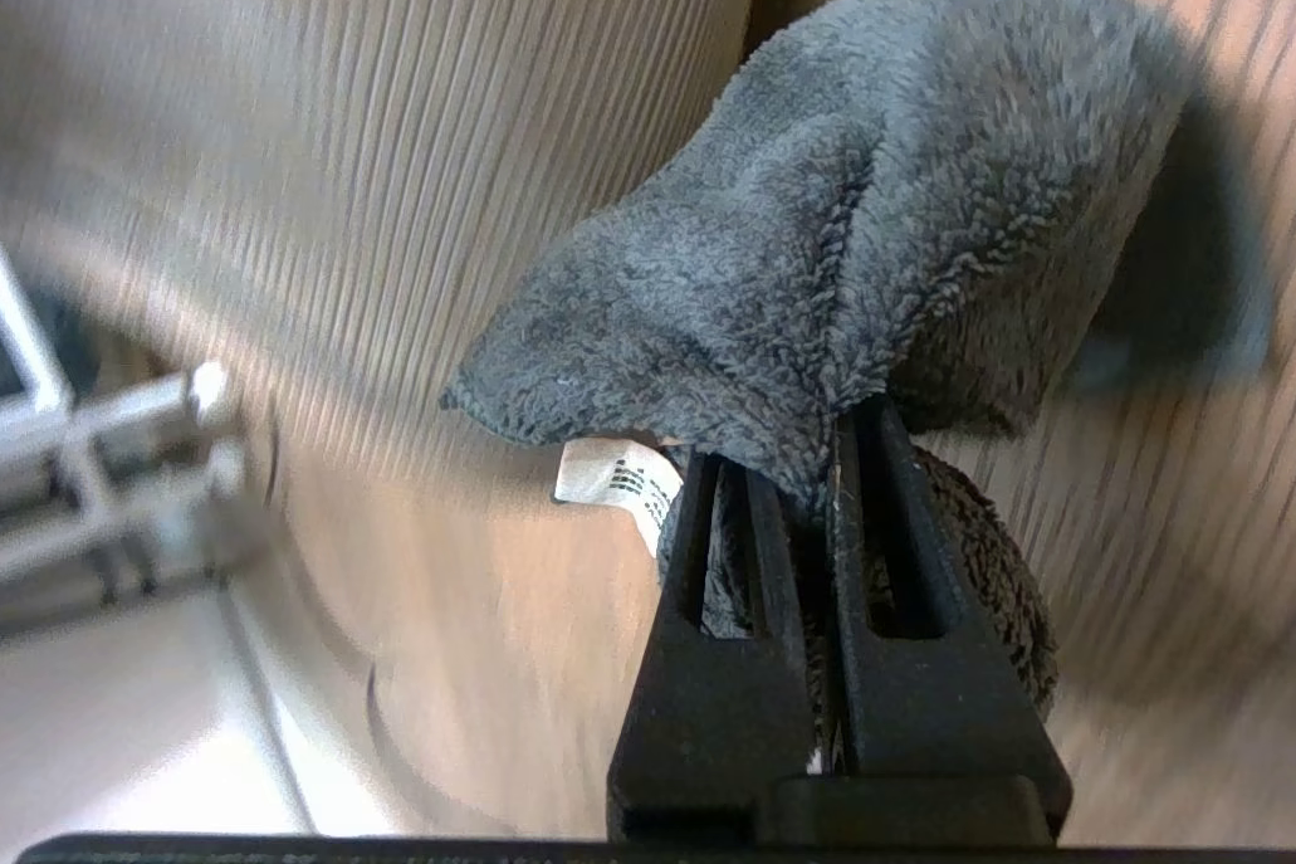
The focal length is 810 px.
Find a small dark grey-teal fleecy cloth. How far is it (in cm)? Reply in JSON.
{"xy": [850, 224], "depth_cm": 11.2}
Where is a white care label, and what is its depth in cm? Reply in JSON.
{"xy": [611, 481], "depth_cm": 13.3}
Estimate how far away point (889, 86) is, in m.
0.11
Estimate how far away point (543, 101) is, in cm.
16.4
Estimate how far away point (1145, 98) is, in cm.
12.3
